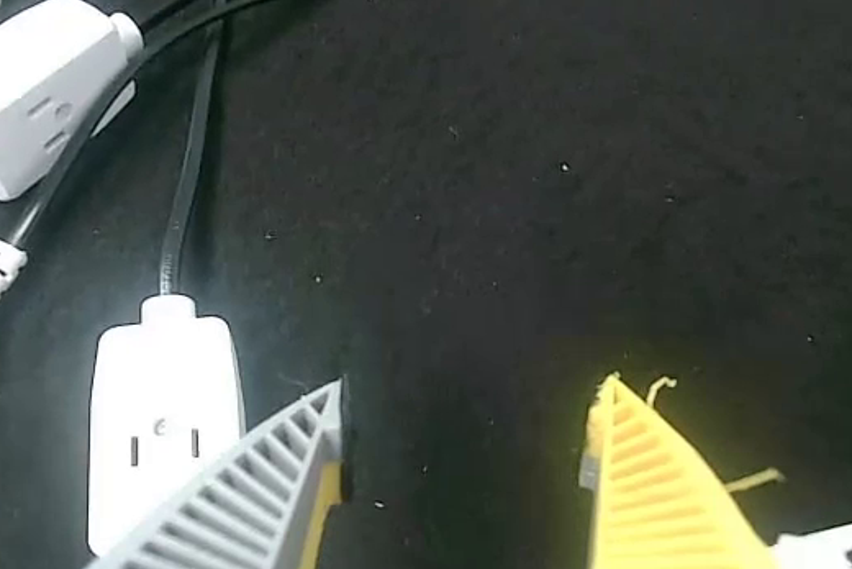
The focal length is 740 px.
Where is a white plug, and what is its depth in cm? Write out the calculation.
Position in the image: (166, 389)
Edge pixels: (90, 425), (243, 425)
Apparent size = 243 − 90 = 153 px
Physical size ≈ 3.2 cm
Distance from the camera = focal length × physical size ÷ apparent size = 740 × 3.2 ÷ 153 = 15.5 cm
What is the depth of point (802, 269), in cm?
21.8
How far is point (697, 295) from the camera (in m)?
0.211
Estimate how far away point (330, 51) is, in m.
0.241
